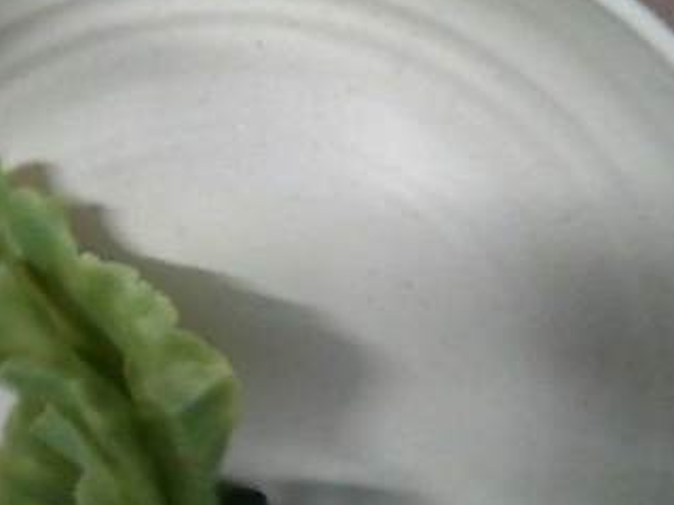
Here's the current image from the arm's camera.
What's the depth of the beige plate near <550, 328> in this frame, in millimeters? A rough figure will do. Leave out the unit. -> 145
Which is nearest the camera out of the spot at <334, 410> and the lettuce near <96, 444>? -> lettuce near <96, 444>
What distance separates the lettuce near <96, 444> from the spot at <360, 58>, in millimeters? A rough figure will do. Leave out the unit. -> 73
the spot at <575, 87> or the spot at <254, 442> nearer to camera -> spot at <575, 87>
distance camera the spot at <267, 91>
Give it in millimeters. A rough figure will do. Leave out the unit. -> 135
